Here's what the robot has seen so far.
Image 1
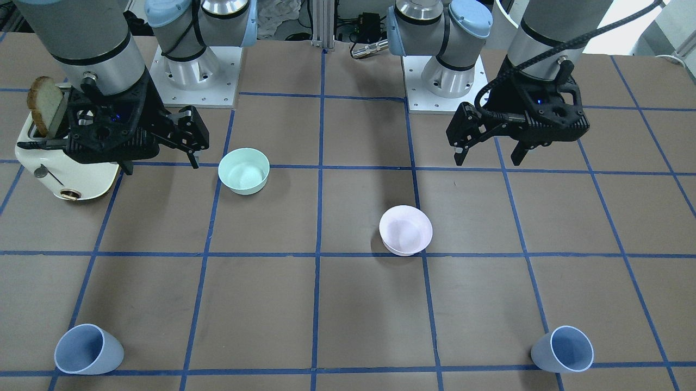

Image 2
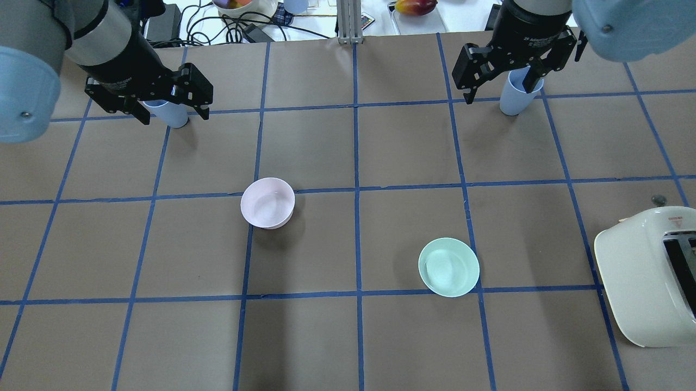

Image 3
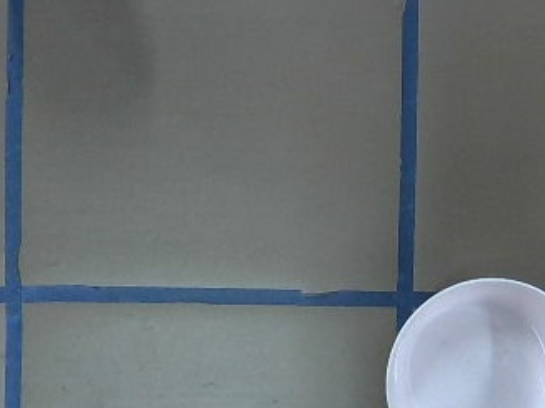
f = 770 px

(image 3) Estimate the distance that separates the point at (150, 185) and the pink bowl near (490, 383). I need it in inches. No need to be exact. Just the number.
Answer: 9
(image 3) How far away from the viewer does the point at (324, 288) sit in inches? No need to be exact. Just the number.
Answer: 18
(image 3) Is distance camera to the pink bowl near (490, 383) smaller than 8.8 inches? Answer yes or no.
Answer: no
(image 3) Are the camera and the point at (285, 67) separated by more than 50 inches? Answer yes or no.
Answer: no
